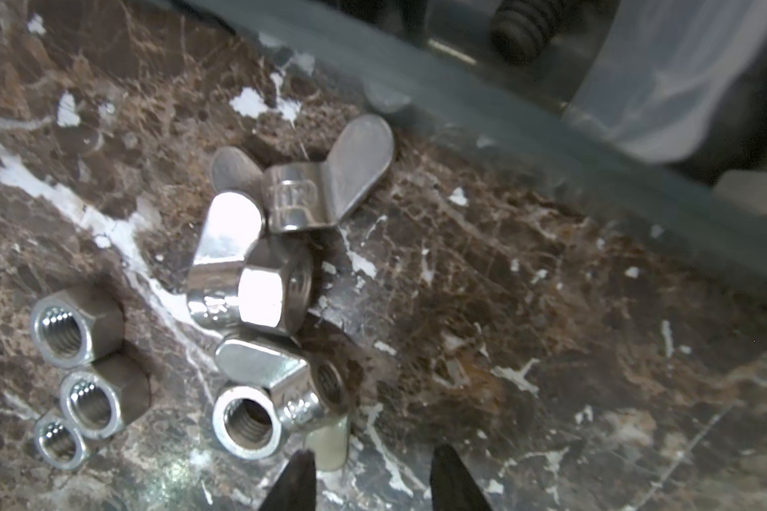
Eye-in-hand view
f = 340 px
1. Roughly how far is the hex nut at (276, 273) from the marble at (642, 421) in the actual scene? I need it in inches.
4.5 in.
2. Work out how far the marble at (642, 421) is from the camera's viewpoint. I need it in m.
0.100 m.
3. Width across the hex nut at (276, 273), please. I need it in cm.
1.9 cm.
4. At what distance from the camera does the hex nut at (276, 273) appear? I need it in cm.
8.5 cm.
